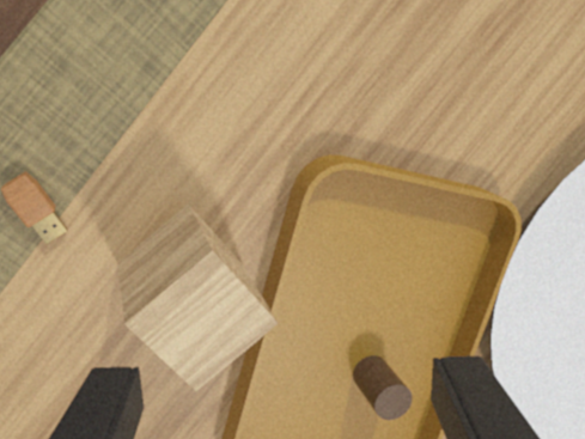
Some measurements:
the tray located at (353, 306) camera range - 14 inches
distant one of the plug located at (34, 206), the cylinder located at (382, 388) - the cylinder
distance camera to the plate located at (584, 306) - 17 inches
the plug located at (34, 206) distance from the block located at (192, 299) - 4 inches
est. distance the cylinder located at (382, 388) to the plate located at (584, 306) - 6 inches
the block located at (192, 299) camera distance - 10 inches
